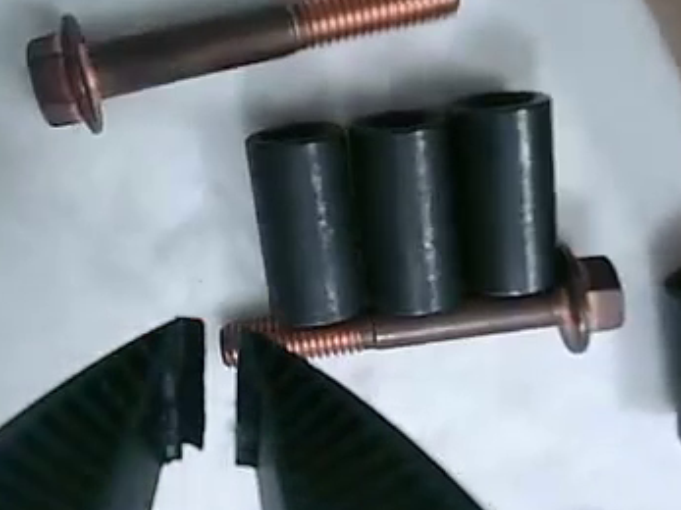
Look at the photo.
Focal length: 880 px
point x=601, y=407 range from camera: 19.0 centimetres.
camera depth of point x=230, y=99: 15.9 centimetres.
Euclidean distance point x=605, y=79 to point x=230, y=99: 6.9 centimetres.
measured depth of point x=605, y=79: 16.7 centimetres.
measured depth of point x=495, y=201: 15.9 centimetres.
